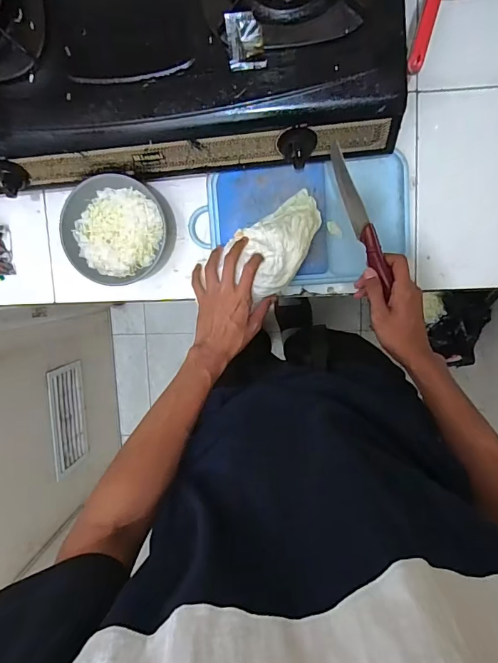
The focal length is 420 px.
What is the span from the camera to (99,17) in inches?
20.96

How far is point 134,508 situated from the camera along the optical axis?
0.398 metres

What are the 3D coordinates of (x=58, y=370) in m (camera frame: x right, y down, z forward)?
(-0.546, 0.112, 1.207)

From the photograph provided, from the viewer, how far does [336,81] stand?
0.517 metres

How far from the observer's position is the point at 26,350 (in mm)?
1053

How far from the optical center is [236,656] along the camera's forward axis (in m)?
0.218

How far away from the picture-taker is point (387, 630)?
206 mm

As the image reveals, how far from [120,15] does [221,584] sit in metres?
0.640

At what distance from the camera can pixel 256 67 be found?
52.3 centimetres

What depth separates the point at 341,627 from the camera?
8.90 inches

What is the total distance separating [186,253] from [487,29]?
22.88 inches

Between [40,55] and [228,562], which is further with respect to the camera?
[40,55]

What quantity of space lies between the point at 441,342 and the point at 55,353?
104.5 cm

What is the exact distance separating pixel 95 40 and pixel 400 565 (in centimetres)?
65.6

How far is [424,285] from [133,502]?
1.727 ft

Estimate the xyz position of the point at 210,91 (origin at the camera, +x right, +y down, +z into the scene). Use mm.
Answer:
(-49, -309, 532)

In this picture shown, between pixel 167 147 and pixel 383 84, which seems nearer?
pixel 383 84

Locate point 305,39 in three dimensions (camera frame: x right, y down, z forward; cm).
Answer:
(7.0, -36.3, 51.2)

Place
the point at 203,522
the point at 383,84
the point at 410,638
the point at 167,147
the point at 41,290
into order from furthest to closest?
the point at 41,290 → the point at 167,147 → the point at 383,84 → the point at 203,522 → the point at 410,638

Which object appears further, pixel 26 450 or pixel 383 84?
pixel 26 450

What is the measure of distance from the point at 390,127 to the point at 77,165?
441 millimetres

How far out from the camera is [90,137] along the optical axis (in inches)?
21.85

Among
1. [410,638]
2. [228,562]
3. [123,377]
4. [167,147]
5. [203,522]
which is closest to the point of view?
[410,638]
